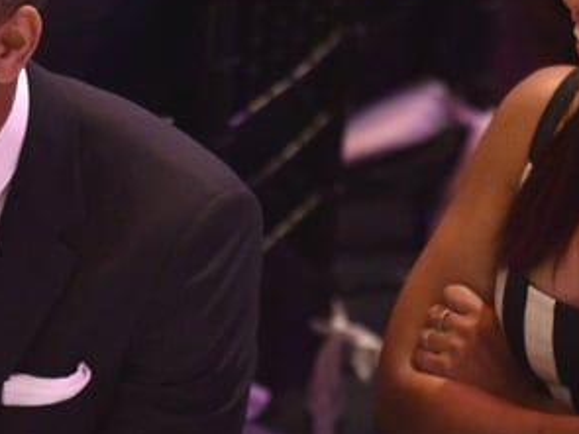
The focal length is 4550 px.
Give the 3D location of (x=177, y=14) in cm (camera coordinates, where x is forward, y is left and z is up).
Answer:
(710, 17, 32)

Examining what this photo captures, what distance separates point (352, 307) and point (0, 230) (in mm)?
4457

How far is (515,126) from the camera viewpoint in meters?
5.58

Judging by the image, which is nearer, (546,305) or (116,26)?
(546,305)

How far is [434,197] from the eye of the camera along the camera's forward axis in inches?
366

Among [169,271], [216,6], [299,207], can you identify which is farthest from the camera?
[299,207]

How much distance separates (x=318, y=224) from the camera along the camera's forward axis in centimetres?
770

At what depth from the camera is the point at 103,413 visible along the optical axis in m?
5.32

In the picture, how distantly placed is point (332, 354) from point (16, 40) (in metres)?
2.97

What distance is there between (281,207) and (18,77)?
2.34 m

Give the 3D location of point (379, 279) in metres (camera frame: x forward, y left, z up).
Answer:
(9.77, -0.19, -0.13)

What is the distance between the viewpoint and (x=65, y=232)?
518cm

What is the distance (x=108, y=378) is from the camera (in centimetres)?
527

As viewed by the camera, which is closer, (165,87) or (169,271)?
(169,271)

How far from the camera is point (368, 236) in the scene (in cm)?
1024

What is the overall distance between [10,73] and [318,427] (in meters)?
2.80

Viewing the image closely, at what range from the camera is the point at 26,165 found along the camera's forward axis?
17.0 feet

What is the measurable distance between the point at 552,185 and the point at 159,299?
55 centimetres

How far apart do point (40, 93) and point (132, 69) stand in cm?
171

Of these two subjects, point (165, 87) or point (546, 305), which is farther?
point (165, 87)

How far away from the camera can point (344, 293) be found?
31.5ft

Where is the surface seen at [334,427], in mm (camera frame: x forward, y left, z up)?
(7934, -79, -366)

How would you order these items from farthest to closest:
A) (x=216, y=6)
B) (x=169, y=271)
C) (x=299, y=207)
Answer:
(x=299, y=207) → (x=216, y=6) → (x=169, y=271)
